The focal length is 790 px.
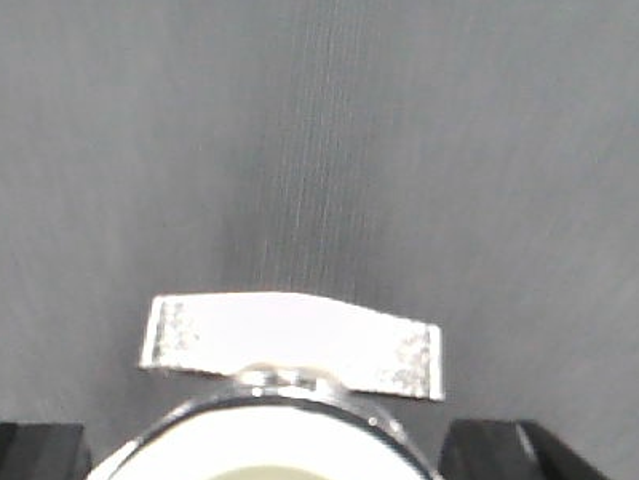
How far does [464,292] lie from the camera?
0.880ft

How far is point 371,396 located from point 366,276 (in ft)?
0.440

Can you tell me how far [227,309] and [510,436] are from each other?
0.047m

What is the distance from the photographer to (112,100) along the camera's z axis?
0.279 m

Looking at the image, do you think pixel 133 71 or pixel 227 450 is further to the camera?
pixel 133 71

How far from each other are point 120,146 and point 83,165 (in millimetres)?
14

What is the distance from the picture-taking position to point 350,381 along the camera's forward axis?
0.126 meters

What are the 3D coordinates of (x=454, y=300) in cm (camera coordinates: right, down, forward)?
(4.5, 2.0, 26.7)

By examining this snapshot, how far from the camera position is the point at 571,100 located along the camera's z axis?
293mm

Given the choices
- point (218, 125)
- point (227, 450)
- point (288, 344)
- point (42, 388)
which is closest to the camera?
point (227, 450)

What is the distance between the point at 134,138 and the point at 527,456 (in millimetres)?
202

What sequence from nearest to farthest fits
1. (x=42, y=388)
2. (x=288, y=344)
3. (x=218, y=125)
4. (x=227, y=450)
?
(x=227, y=450), (x=288, y=344), (x=42, y=388), (x=218, y=125)

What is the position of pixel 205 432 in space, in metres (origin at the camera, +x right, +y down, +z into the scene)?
(-0.014, 0.024, 0.095)

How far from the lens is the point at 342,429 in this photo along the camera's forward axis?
0.096 meters

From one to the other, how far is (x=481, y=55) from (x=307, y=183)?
0.081 metres

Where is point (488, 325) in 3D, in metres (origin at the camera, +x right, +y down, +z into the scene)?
(0.055, 0.028, 0.265)

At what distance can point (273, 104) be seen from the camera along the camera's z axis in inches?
11.16

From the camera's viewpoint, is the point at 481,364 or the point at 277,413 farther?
the point at 481,364

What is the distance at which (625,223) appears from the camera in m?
0.280

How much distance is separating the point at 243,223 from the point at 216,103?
4.6 cm

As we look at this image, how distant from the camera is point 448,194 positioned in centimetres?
27.8

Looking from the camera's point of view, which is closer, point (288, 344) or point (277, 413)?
point (277, 413)

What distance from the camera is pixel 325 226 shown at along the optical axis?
0.272m
